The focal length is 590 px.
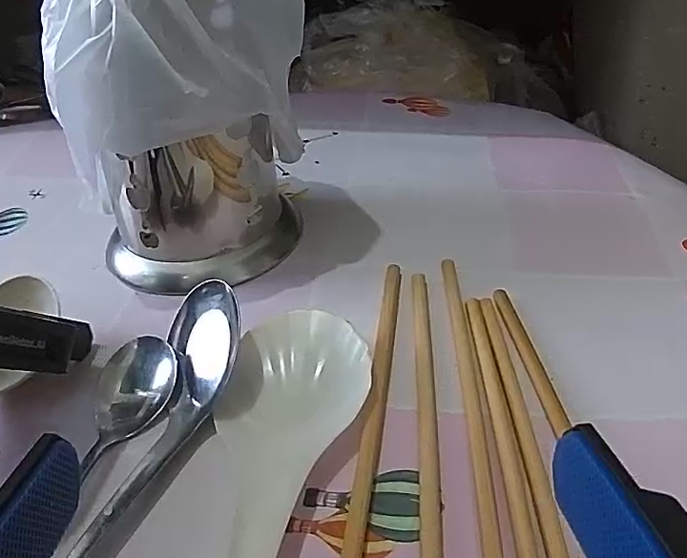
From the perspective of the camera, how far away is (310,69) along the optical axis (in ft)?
1.910

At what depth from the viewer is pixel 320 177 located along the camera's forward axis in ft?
1.332

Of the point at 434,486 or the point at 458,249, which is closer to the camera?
the point at 434,486

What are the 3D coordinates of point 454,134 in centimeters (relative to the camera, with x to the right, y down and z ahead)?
(9.0, -11.5, 45.6)

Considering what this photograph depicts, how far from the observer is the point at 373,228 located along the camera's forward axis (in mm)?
350

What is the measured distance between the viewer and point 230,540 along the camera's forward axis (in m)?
0.184

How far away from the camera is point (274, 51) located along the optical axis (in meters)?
0.258

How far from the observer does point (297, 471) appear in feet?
0.656

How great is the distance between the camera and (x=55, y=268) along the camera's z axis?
333 millimetres

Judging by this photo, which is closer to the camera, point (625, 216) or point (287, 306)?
point (287, 306)

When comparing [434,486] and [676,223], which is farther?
[676,223]

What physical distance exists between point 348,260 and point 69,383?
160mm

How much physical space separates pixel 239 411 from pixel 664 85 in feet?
1.448

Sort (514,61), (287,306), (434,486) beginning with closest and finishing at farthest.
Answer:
(434,486)
(287,306)
(514,61)

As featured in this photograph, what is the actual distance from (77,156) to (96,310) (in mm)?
85

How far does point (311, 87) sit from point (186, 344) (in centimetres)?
41.4

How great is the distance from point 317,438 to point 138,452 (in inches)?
2.90

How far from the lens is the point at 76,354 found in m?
0.256

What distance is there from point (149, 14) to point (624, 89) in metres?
0.423

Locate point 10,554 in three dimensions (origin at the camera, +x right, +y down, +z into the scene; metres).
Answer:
(-0.054, 0.046, 0.077)

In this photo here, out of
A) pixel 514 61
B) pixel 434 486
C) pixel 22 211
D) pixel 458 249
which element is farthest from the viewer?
pixel 514 61

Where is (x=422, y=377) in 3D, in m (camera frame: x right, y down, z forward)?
(0.033, 0.041, 0.242)

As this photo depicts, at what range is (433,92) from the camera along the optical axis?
52.2 cm
